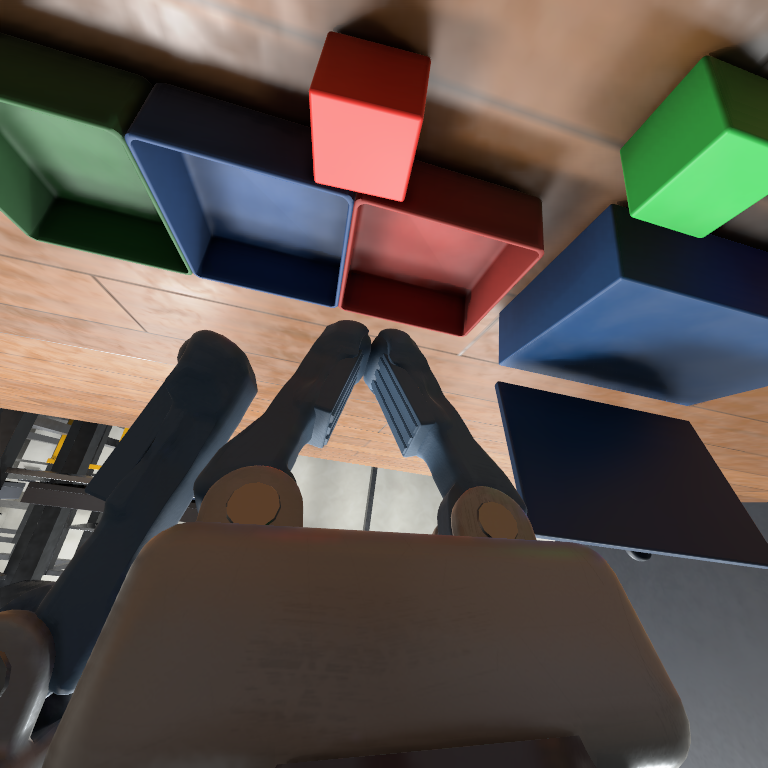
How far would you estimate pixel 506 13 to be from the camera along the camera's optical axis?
0.474ft

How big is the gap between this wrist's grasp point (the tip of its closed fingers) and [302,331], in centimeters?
34.2

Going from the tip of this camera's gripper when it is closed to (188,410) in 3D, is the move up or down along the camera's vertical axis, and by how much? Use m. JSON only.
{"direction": "down", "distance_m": 0.019}

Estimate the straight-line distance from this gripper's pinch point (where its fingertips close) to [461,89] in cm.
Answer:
15.3

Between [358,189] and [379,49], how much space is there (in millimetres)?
58

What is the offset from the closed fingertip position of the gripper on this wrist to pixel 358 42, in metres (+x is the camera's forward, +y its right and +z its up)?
(0.034, -0.005, 0.145)

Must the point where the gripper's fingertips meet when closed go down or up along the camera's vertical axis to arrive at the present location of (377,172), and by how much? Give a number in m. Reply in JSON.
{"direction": "up", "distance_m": 0.095}

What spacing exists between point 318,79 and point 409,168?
2.06 inches

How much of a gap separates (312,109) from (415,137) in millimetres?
47

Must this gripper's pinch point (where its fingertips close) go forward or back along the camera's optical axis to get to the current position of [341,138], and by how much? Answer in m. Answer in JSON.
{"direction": "forward", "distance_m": 0.036}

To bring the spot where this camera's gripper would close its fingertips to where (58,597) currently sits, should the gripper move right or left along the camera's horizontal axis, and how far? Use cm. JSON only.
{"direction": "left", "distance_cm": 5.1}

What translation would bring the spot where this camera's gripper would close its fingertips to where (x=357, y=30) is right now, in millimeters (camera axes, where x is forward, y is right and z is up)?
(34, -6, 150)

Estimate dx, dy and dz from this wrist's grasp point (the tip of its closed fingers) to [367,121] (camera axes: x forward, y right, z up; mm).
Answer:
(27, -1, 103)

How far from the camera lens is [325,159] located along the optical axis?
16.9cm

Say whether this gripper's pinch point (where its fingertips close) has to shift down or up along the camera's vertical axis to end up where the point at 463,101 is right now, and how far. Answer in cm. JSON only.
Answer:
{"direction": "up", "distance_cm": 13.5}

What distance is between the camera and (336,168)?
173 mm

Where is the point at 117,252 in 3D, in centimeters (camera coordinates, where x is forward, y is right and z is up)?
(27.0, -21.3, 10.5)

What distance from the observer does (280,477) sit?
67 millimetres

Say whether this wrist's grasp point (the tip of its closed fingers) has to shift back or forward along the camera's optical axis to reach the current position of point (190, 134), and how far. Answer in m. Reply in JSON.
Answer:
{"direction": "forward", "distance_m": 0.055}

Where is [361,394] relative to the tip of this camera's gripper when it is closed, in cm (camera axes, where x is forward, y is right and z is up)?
(53.8, -3.8, -3.3)
